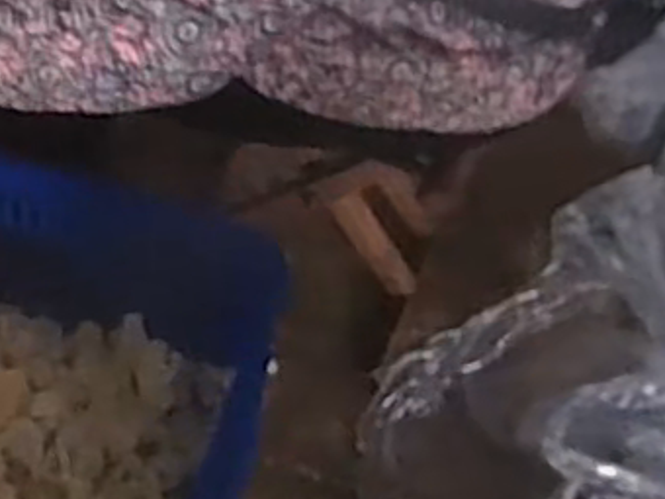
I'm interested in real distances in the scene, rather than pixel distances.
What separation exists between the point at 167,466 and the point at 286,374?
0.260m

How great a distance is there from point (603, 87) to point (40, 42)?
63.4 centimetres

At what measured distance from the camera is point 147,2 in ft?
2.409

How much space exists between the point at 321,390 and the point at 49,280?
322 mm

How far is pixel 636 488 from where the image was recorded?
989 mm

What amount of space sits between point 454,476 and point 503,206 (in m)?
0.354

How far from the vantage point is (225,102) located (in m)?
1.068

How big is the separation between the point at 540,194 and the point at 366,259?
0.237 metres

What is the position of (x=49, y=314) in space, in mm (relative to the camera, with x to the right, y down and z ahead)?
(-271, 63, 1071)

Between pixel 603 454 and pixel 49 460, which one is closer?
pixel 49 460

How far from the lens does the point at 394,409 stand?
45.76 inches

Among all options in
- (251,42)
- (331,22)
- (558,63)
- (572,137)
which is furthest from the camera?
(572,137)

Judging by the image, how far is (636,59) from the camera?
1.205m

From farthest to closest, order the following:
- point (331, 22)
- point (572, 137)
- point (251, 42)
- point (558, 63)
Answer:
point (572, 137) > point (558, 63) > point (331, 22) > point (251, 42)

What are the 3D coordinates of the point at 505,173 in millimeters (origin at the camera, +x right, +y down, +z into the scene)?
(200, -90, 1348)

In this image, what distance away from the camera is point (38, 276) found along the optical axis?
3.512 feet

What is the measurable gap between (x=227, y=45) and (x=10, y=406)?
346mm

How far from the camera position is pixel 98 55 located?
763 millimetres

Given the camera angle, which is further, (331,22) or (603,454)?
(603,454)

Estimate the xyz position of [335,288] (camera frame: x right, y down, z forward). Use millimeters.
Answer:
(2, 42, 1232)

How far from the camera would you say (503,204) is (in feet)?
4.467

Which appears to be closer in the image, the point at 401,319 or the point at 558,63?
the point at 558,63

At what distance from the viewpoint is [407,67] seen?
0.859m
